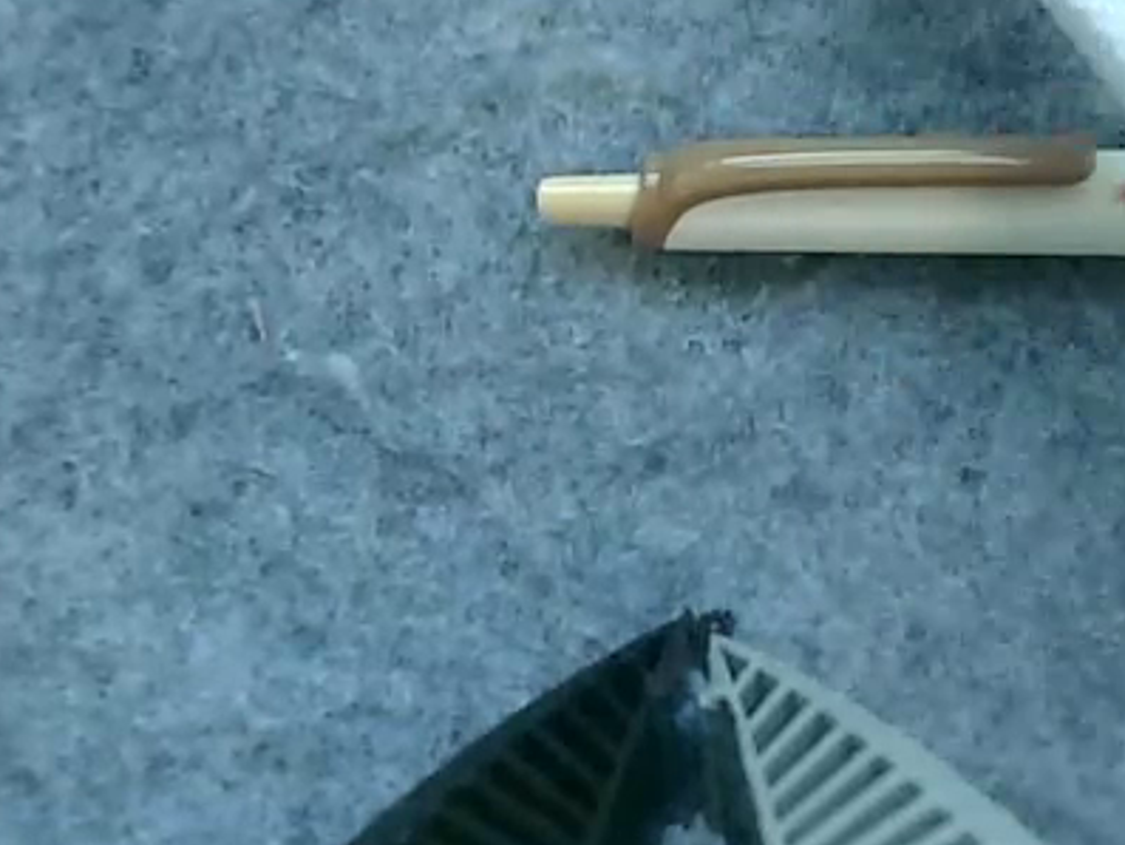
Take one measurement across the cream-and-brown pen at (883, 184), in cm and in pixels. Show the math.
True span ≈ 1.5 cm
Endpoints: (883, 254), (884, 138)
Apparent span = √((884 - 883)² + (254 - 138)²) = 116 px
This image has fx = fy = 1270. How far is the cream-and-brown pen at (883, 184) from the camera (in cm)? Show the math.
Distance = focal length · true span / apparent span = 1270 · 1.5 / 116 = 16.4 cm
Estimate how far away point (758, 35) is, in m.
0.182
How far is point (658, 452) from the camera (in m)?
0.176
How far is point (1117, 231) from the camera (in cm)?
15.9
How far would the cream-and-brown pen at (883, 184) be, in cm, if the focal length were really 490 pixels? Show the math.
Distance = focal length · true span / apparent span = 490 · 1.5 / 116 = 6.3 cm
